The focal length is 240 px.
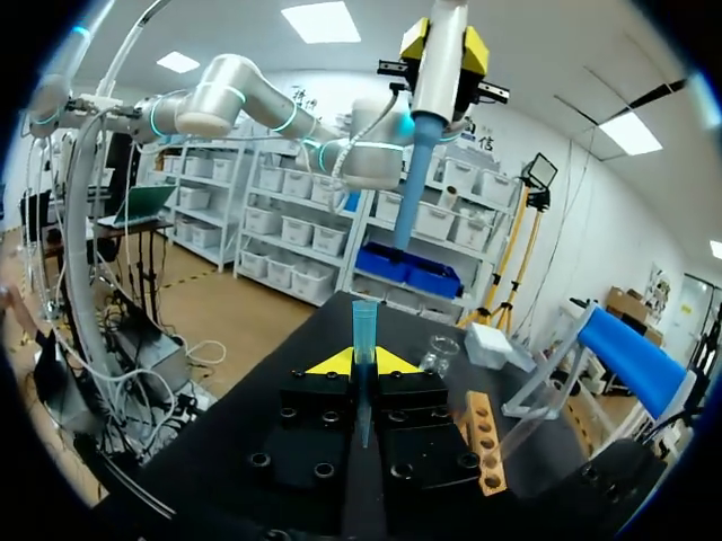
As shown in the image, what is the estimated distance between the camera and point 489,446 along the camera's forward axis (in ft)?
0.635

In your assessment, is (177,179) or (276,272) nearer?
(276,272)

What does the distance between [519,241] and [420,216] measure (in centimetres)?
122.2

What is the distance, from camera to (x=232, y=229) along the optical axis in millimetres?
2394

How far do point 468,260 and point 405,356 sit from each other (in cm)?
201.1

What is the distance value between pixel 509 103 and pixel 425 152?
276.9cm

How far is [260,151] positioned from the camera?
6.549ft

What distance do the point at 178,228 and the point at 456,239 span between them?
331.8 centimetres

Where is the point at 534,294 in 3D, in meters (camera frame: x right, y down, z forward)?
(1.843, 0.335, 2.125)

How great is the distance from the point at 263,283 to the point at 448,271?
6.180 feet

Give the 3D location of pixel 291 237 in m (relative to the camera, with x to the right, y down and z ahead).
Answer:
(-0.675, -0.246, 2.084)

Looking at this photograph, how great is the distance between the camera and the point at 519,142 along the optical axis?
6.228 ft

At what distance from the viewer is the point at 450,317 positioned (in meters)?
2.137

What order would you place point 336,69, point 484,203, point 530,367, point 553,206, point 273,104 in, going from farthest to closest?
1. point 336,69
2. point 553,206
3. point 484,203
4. point 530,367
5. point 273,104

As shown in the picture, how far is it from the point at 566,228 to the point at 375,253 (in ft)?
7.183

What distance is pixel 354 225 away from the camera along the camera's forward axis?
1.899 meters

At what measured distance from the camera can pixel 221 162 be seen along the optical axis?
2.037 m

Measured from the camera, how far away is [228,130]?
1.233ft

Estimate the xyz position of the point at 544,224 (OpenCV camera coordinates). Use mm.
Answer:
(1891, -418, 1985)

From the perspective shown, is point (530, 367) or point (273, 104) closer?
point (273, 104)

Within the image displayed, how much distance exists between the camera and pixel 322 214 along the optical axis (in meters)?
2.409

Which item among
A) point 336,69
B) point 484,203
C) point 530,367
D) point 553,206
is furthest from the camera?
point 336,69

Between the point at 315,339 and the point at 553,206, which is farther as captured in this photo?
the point at 553,206
